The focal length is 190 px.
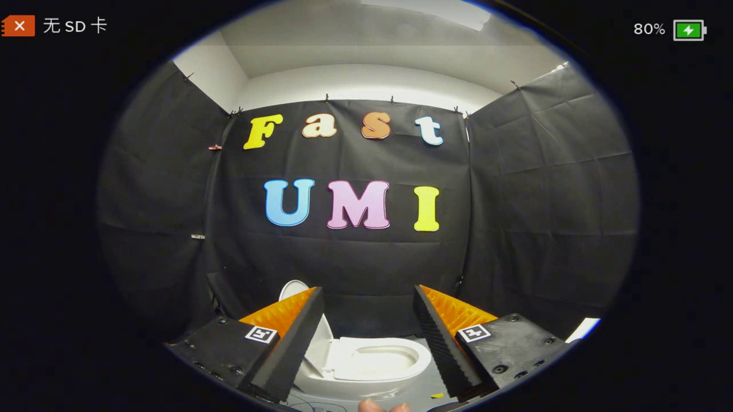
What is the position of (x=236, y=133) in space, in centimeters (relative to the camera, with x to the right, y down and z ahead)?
(-109.6, -75.1, 109.8)

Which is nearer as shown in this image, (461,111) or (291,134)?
(291,134)

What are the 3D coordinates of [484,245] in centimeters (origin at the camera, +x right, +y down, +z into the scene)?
(72.8, 23.6, 103.4)

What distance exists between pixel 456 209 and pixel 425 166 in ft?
1.277

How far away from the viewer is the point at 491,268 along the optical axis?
3.130 ft

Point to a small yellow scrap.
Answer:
[436, 395]

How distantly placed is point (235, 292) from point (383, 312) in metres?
1.008

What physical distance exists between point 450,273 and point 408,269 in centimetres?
31.7

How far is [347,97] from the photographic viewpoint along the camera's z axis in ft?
4.330

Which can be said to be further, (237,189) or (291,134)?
(291,134)

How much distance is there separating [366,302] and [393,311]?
19.2cm

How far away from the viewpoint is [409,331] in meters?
1.028

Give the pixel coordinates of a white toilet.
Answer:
[378, 360]

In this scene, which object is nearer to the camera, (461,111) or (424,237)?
(424,237)

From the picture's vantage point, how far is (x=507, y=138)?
0.902 m

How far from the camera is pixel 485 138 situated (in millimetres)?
1089

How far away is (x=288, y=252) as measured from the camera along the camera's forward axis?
3.300ft

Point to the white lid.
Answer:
(295, 288)

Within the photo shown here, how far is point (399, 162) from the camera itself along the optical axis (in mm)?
1182

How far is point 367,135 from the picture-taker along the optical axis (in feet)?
3.919
